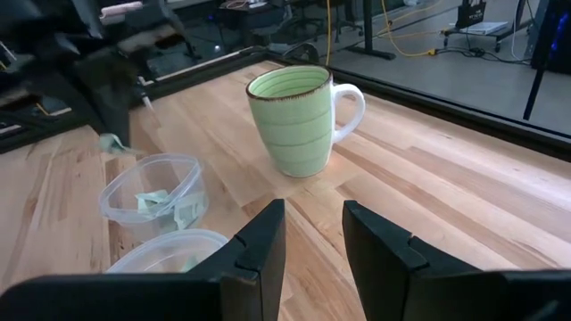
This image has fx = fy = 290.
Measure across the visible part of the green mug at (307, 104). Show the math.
True span ≈ 11.6 cm
Edges: (295, 66), (327, 162)
Span in the image = √((327 − 295)² + (162 − 66)²) = 101 px
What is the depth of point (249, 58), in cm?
74.3
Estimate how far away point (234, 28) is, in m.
2.961
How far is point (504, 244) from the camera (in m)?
0.216
